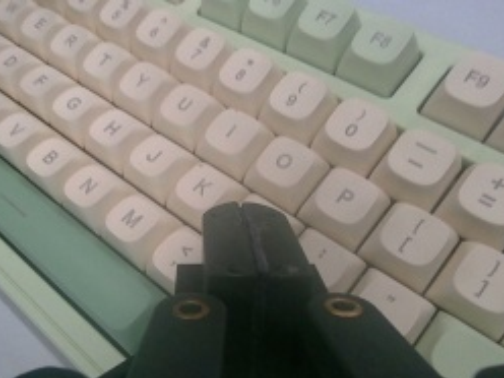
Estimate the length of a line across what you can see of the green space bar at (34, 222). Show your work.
Physical size ≈ 1.7 cm
Opposite edges: (15, 247), (52, 202)
Size in the image = √((52 - 15)² + (247 - 202)²) = 58 px
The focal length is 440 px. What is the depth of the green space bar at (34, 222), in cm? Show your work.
Distance from the camera = focal length · physical size / size in the image = 440 · 1.7 / 58 = 12.9 cm
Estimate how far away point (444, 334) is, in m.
0.10
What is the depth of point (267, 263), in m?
0.08
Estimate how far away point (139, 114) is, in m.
0.14
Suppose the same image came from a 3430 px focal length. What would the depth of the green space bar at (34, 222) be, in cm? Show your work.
Distance from the camera = focal length · physical size / size in the image = 3430 · 1.7 / 58 = 100.5 cm
